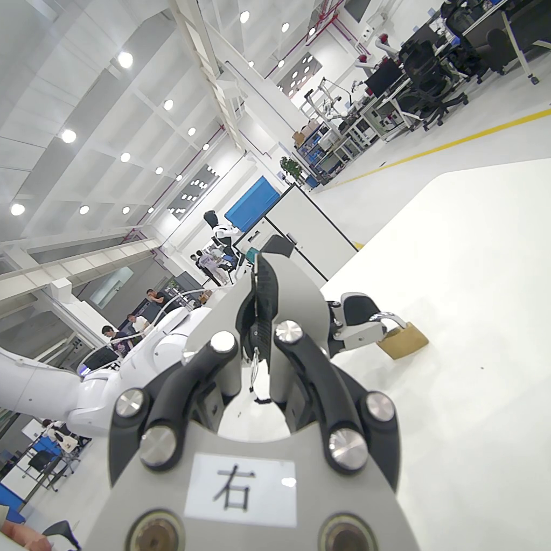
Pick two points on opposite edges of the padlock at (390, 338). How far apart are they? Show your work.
Real span: about 4.1 cm
Edge pixels: (381, 348), (407, 322)
Apparent span = sqrt((407 - 381)^2 + (348 - 322)^2) = 37 px
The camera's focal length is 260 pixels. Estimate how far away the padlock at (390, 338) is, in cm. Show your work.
Distance from the camera = focal length * real span / apparent span = 260 * 4.1 / 37 = 28.8 cm
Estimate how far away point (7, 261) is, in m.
3.827
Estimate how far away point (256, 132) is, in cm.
588.3
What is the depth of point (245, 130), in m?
5.930
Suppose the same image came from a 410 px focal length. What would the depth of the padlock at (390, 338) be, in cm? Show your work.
Distance from the camera = focal length * real span / apparent span = 410 * 4.1 / 37 = 45.4 cm
